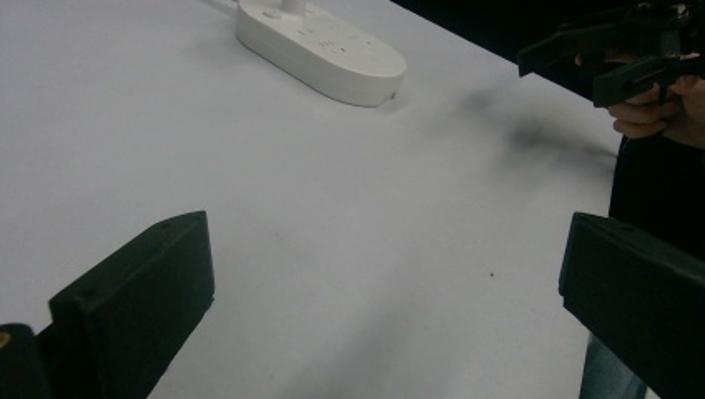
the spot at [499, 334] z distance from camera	185 millimeters
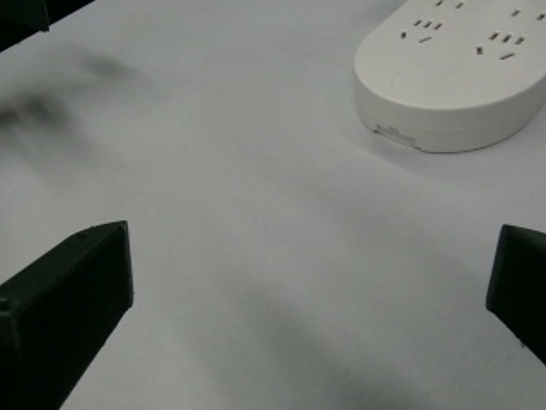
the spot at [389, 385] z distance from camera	139 millimeters
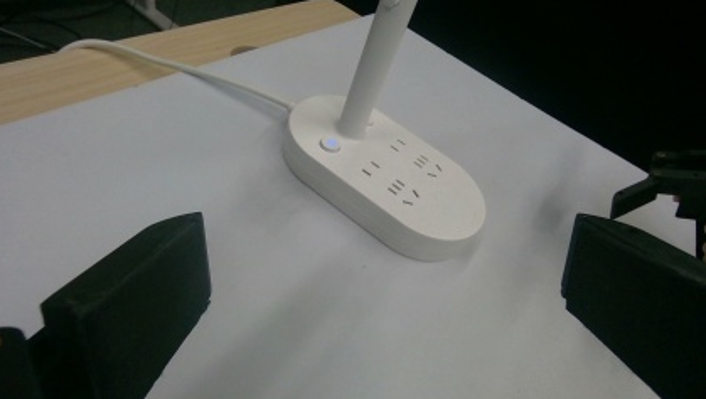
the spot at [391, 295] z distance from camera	250 millimeters
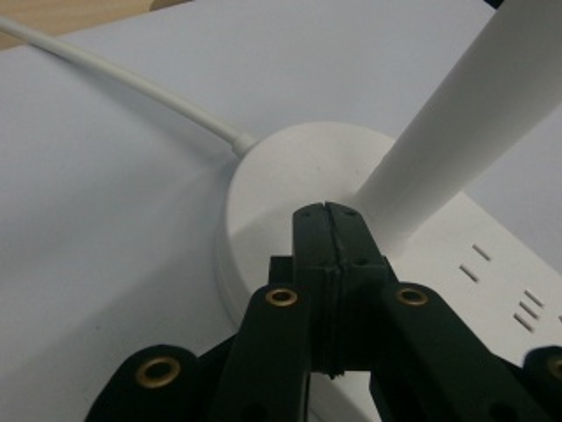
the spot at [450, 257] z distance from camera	136 millimeters
